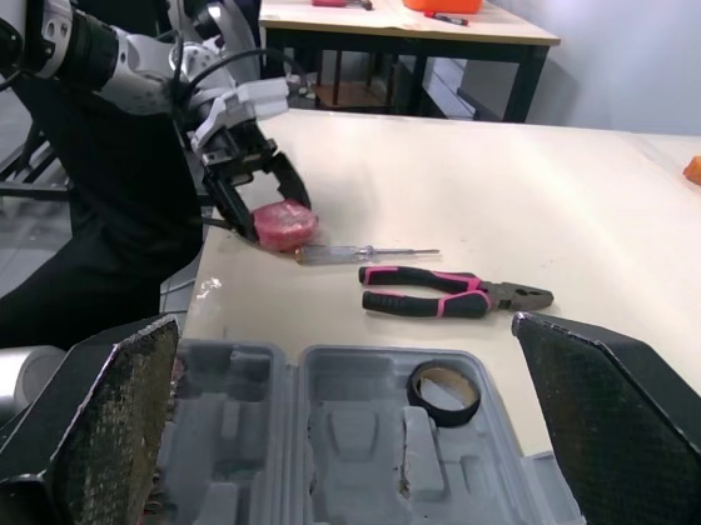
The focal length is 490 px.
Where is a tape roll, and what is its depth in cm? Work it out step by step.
Position in the image: (441, 375)
Endpoints: (413, 371), (471, 416)
Apparent span = sqrt((471 - 413)**2 + (416 - 371)**2) = 73 px
Real span ~ 4.4 cm
Distance = focal length * real span / apparent span = 490 * 4.4 / 73 = 29.5 cm
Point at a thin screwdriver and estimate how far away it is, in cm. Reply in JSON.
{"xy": [309, 255], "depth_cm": 41.7}
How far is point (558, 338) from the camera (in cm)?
8.6
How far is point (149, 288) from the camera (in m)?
0.879
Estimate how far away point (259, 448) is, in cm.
27.0
